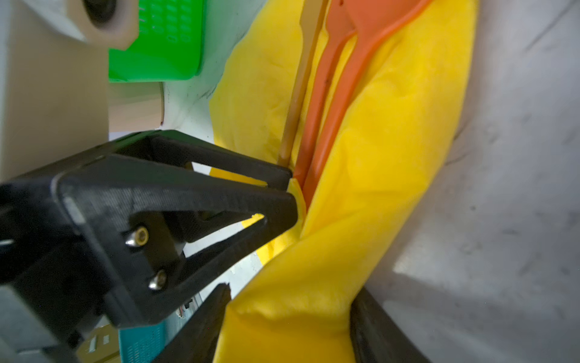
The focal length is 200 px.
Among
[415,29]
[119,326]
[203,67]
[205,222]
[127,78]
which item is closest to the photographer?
[415,29]

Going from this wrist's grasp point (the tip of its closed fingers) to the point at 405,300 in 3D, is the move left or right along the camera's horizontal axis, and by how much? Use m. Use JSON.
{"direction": "right", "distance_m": 0.047}

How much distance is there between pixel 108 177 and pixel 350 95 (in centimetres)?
9.2

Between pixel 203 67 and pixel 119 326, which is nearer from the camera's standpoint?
pixel 119 326

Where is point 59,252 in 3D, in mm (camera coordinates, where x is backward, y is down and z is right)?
(-67, 24, -76)

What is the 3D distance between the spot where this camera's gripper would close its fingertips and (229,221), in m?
0.054

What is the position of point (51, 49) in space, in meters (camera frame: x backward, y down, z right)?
(-0.070, -0.041, -0.081)

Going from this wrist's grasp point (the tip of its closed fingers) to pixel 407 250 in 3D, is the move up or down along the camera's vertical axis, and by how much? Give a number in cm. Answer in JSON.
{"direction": "up", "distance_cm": 2.4}

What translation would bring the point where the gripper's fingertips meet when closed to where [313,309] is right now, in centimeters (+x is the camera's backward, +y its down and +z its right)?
(2.1, -0.5, 1.1)

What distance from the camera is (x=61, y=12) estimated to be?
0.202ft

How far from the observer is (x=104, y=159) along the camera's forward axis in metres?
0.077

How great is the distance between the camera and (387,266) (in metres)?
0.083

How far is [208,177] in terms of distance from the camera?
0.084 m

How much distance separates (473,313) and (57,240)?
0.137m

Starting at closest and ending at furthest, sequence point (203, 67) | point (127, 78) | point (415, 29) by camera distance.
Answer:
point (415, 29) → point (127, 78) → point (203, 67)

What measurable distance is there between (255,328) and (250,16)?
0.573 ft

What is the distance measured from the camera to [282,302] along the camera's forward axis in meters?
0.075

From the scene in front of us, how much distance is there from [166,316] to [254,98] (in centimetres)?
12.0

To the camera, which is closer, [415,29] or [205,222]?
[415,29]

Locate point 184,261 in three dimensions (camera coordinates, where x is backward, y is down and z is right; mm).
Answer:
(-97, 38, -49)

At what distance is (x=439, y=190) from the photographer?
0.221ft

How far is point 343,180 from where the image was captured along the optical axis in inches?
3.00

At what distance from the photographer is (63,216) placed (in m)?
0.065

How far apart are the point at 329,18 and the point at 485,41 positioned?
5.6cm

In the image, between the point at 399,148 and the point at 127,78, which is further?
the point at 127,78

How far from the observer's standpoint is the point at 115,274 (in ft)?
0.246
